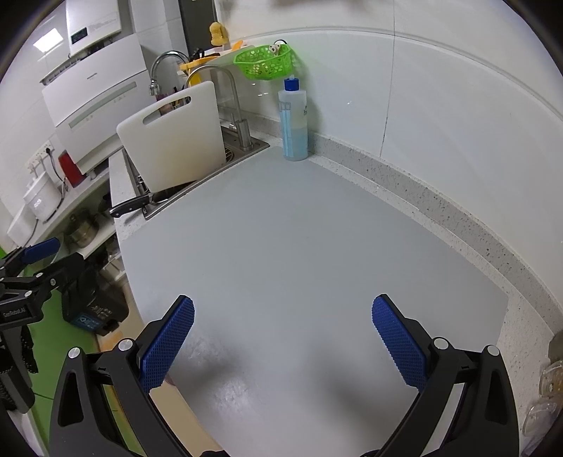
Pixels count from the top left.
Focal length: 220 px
Could you check if point 304,347 is closer to the camera than 16 centimeters? True or false?
=> false
I want to know how far the gray mat @ 299,246 is from the camera. Answer in centimeters. No need to be exact.
=> I'd say 37 centimeters.
Is the distance from the camera to point 345,96 greater than the distance to point 188,207? True or false?
=> false
Estimate how far from the lens point 148,350 is. Answer in centimeters. No need to be exact.
=> Somewhere near 6 centimeters.
In terms of depth, which comes first from the camera: point 352,124 or point 174,396?
=> It looks like point 352,124 is nearer.
Checking: how far is point 233,335 from my camera right now (centimeters)? No need to be exact.
=> That's 28 centimeters.
What distance separates the gray mat @ 299,246 from point 304,347 (centimeters)? No need to be exact.
=> Approximately 17 centimeters.
